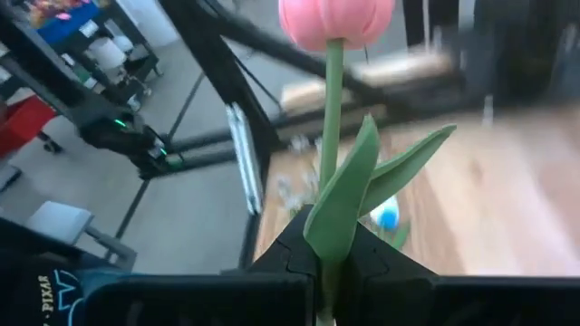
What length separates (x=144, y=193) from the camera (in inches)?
79.87

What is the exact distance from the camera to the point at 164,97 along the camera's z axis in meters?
2.961

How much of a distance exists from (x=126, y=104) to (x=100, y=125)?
2861mm

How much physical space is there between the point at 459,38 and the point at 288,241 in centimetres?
50.3

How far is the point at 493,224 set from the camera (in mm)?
291

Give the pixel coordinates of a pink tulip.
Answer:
(335,18)

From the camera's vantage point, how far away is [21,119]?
2.342 m

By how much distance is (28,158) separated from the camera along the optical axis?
3.256 m

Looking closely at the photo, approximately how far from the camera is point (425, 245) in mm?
302

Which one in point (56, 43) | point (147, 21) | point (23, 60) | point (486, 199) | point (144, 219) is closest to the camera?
point (486, 199)

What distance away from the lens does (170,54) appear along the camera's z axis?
373.5 cm

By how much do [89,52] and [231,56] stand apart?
304.1 cm

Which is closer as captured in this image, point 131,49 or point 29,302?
point 29,302

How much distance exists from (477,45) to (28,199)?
347.4 centimetres

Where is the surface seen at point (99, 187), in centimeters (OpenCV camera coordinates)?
(-151.5, 18.6, 230.7)

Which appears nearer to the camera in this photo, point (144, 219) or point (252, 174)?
point (252, 174)

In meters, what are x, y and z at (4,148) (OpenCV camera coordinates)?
(-2.277, -0.123, 2.314)

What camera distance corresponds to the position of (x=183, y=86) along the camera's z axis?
2.945m
